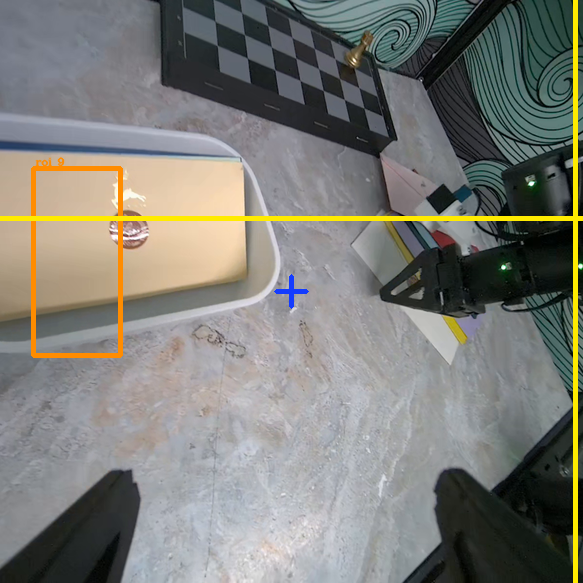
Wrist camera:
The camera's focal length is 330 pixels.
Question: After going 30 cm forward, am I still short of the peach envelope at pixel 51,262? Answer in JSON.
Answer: {"estimate": false}

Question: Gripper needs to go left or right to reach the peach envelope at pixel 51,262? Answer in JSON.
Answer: {"estimate": "left"}

